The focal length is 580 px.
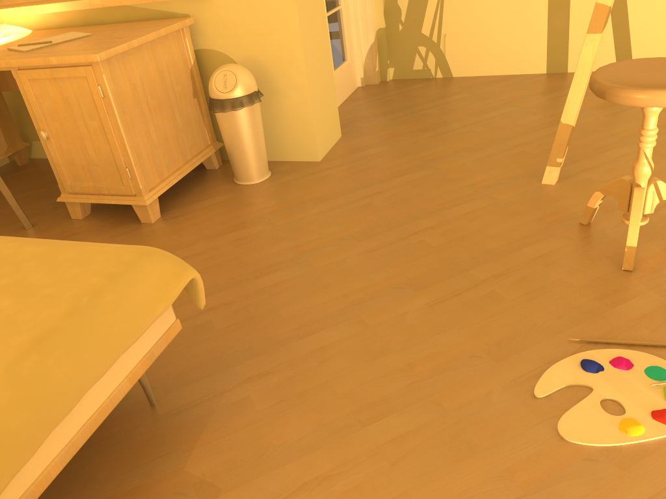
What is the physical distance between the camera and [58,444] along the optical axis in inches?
45.3

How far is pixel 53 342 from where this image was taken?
112 cm

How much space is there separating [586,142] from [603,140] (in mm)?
77

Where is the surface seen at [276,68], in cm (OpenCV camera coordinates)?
(-26, -84, 266)

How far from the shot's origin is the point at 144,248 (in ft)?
4.57

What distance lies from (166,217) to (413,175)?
110 centimetres

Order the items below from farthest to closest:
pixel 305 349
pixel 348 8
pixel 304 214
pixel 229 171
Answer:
pixel 348 8 > pixel 229 171 > pixel 304 214 > pixel 305 349

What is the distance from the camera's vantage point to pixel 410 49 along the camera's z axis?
3800mm

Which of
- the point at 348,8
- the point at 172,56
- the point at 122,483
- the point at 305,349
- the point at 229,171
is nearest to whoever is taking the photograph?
the point at 122,483

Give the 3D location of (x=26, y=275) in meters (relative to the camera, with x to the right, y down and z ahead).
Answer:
(-0.72, 0.06, 1.35)

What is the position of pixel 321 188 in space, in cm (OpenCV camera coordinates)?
(-5, -27, 257)

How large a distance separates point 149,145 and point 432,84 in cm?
199

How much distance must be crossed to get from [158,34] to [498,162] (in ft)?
5.12

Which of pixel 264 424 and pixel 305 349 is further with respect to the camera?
pixel 305 349

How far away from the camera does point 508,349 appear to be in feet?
5.04

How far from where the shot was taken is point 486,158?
8.59 feet

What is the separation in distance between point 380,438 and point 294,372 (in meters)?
0.33

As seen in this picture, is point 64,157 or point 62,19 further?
point 62,19

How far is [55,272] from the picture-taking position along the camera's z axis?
1340 mm

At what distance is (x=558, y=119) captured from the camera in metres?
2.91

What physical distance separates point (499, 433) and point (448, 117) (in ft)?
7.15

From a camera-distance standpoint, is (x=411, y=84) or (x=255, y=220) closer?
(x=255, y=220)

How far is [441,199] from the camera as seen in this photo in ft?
7.63
